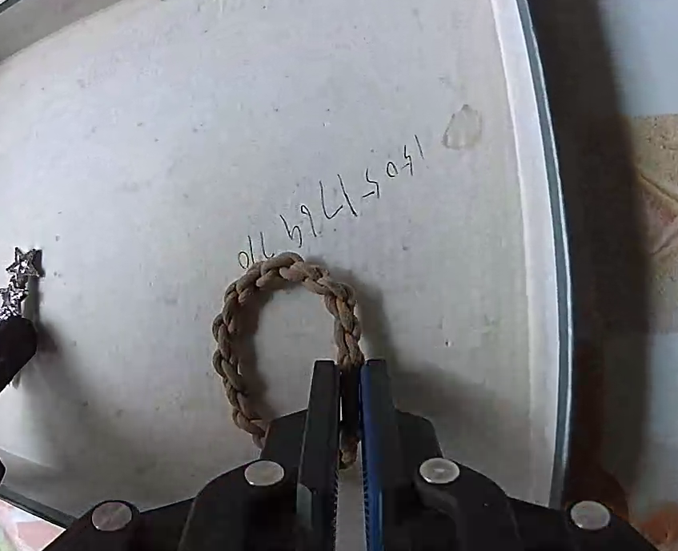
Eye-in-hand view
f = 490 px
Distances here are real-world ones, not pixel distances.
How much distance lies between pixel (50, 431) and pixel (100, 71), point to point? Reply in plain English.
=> ~15.1 cm
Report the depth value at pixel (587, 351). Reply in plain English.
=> Around 12.0 cm.
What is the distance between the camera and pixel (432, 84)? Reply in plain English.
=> I'd estimate 13.5 cm.
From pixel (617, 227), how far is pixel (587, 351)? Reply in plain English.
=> Straight line: 3.5 cm.
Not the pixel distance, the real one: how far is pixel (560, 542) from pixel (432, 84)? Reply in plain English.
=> 12.2 cm
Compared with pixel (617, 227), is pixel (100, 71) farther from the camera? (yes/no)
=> yes
